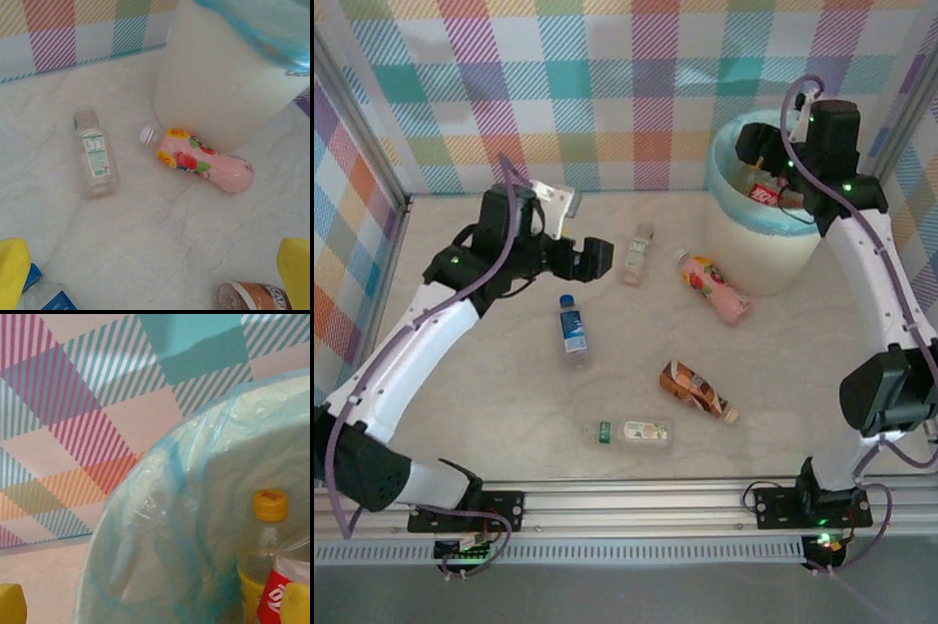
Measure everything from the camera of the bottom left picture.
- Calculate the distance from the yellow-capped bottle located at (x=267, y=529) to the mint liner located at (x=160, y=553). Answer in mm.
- Around 115 millimetres.
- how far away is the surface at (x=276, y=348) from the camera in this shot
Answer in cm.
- Around 31.8 centimetres.
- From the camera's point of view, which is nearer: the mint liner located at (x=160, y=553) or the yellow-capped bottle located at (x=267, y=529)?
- The mint liner.
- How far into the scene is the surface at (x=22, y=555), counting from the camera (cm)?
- Around 64.3 centimetres.
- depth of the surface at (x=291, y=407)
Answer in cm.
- Around 21.0 centimetres.
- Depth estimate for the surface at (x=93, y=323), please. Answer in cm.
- Around 30.7 centimetres.
